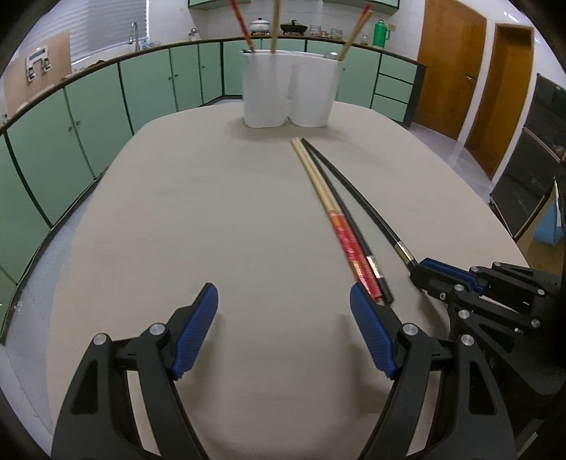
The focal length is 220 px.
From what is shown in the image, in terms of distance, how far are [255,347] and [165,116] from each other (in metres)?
0.459

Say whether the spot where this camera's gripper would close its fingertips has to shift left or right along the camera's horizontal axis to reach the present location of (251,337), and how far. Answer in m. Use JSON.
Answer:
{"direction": "left", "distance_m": 0.019}

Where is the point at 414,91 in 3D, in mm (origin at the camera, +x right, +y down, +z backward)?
(1282, -1382, -1517)

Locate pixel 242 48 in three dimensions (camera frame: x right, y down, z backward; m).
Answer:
(-0.443, -1.946, -1.659)

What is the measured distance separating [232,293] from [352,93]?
7.502 ft

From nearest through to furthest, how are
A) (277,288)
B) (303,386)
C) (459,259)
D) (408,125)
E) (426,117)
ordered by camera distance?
(303,386) → (277,288) → (459,259) → (408,125) → (426,117)

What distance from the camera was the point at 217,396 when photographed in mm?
91

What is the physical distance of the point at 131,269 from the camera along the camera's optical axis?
13.9 centimetres

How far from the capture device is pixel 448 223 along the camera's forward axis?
0.193 meters

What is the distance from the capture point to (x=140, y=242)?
0.514ft

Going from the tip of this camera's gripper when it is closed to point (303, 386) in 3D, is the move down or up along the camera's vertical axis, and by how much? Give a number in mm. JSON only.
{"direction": "down", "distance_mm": 51}

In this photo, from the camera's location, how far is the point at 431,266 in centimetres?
13.6

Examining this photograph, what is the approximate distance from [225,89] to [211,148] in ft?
8.073

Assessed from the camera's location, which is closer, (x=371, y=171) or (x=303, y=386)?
(x=303, y=386)

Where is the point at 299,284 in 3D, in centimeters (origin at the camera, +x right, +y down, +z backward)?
(1.0, 3.5, -14.3)

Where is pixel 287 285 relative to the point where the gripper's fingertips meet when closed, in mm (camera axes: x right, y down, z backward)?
(2, 1, -11)

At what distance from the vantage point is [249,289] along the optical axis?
13.8cm

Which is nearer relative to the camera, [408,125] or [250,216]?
[250,216]

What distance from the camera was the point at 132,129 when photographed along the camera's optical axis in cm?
115.0

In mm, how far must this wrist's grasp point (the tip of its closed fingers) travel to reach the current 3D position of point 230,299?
36

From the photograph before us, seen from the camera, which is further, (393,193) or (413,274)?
(393,193)

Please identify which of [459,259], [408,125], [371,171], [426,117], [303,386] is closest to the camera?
[303,386]

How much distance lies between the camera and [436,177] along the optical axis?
257 mm

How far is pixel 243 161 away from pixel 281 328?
18.7 cm

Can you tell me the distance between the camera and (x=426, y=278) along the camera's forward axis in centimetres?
13.2

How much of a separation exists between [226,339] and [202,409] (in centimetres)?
4.7

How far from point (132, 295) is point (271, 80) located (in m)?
0.296
